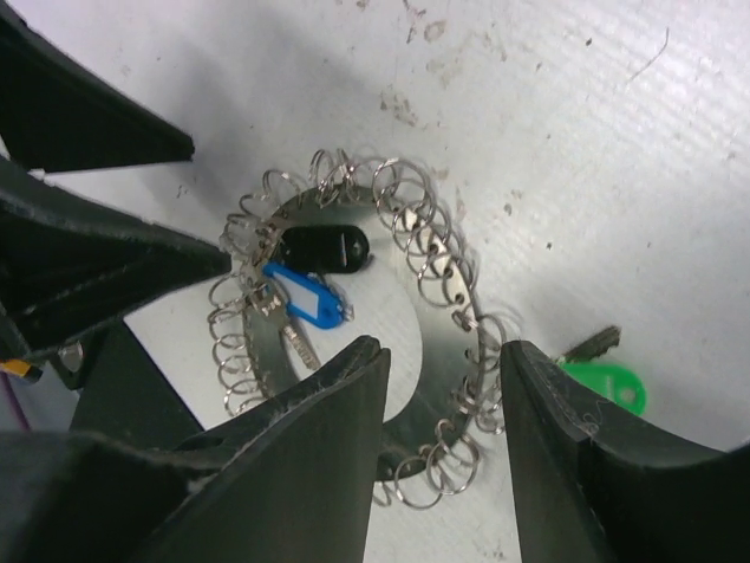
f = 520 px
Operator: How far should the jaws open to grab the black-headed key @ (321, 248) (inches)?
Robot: It's about 0.9 inches across.
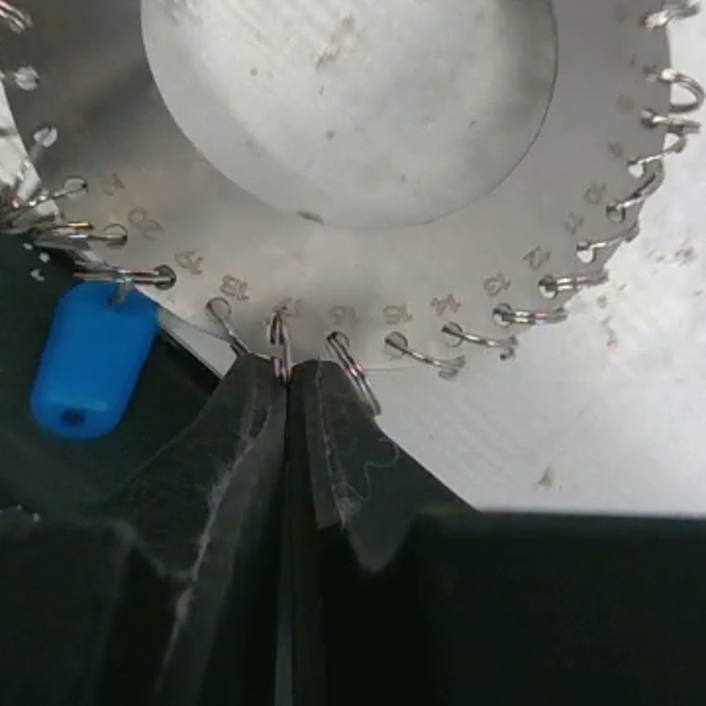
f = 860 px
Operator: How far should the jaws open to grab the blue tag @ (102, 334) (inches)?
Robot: It's about 0.9 inches across.
